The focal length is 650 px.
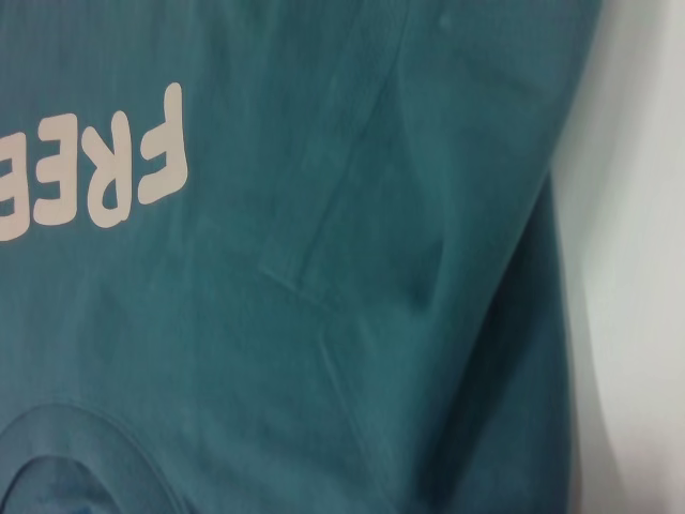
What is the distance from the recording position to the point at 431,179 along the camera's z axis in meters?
0.206

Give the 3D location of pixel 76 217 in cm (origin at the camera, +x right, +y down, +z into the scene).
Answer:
(-13.0, -2.0, 31.2)

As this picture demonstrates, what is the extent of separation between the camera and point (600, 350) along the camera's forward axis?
18.2 cm

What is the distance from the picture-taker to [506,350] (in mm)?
190

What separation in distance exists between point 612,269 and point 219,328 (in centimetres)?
14.9

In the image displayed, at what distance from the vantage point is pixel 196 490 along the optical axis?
26.2 centimetres

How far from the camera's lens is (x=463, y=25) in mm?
202

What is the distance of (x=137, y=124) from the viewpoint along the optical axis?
11.42 inches

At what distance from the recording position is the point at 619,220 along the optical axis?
0.593 ft

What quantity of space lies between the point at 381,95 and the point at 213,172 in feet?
0.266

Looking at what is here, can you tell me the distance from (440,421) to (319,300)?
63mm

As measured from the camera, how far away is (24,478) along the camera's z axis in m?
0.327

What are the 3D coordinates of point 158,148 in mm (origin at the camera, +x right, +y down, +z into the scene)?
(-82, -48, 282)

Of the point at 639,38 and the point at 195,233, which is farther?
the point at 195,233

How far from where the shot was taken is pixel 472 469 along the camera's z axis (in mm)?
190

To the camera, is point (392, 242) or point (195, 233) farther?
point (195, 233)

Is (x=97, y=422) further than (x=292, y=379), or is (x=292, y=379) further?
(x=97, y=422)

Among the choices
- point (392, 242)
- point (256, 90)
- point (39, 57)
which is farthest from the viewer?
point (39, 57)

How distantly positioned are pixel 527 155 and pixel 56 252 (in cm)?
23.6

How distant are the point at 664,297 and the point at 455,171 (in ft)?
0.222

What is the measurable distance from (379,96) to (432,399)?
0.102 meters

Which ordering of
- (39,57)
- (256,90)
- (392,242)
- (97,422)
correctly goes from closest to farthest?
(392,242) → (256,90) → (97,422) → (39,57)

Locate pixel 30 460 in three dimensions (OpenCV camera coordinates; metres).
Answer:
(-0.158, 0.100, 0.324)
